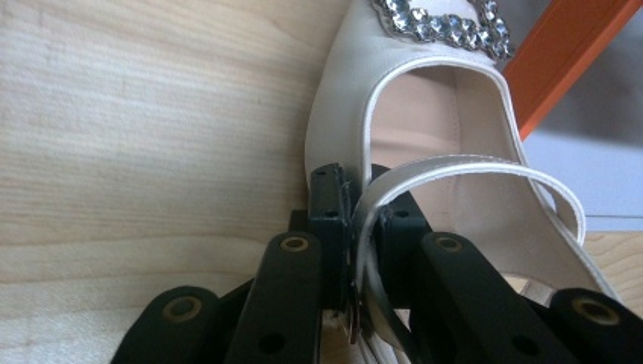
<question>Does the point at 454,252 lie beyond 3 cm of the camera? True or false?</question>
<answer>True</answer>
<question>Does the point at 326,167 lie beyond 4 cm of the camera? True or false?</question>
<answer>True</answer>
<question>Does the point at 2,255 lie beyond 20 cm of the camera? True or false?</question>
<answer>False</answer>
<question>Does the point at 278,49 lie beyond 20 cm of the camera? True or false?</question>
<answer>False</answer>
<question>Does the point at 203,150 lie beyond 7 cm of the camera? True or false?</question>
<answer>True</answer>
